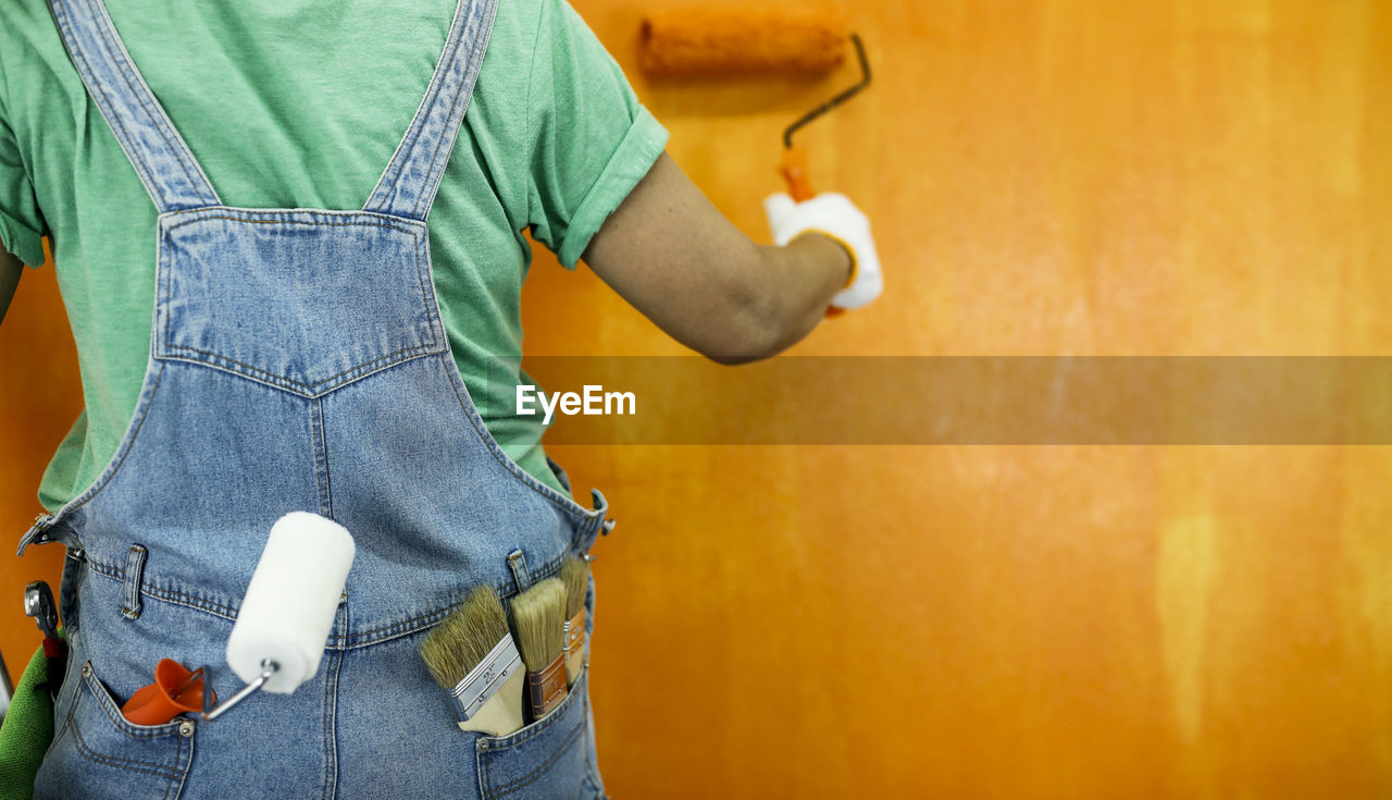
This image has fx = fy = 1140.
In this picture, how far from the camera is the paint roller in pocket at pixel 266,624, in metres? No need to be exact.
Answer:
0.67 m
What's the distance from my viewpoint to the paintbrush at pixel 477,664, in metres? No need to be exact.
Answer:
0.87 m
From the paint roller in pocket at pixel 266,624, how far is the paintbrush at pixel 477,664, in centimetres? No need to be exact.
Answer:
23 cm
